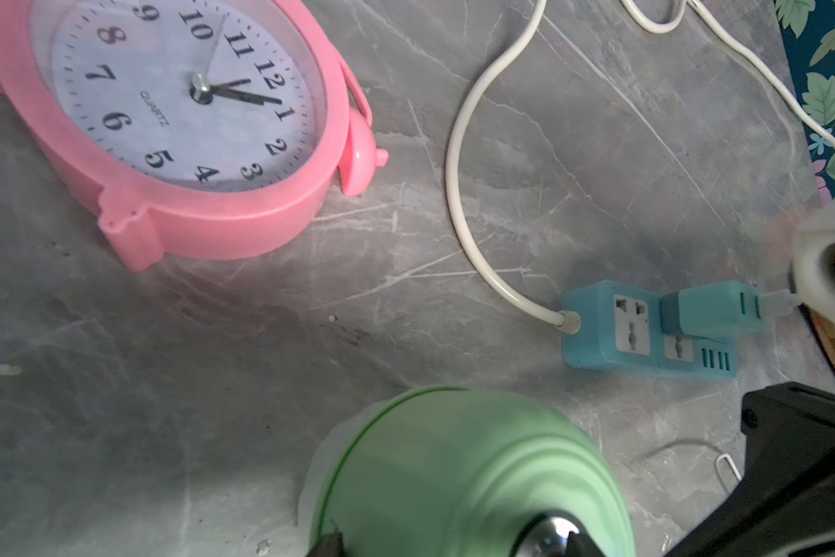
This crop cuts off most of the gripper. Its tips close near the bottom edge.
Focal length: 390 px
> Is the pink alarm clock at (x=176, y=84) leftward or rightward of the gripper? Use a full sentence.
Aligning the TCP with the pink alarm clock at (x=176, y=84) requires a shift to the left.
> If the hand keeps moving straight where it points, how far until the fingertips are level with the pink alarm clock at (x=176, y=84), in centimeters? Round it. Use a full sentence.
To be level with the pink alarm clock at (x=176, y=84), the gripper must still advance 9 cm.
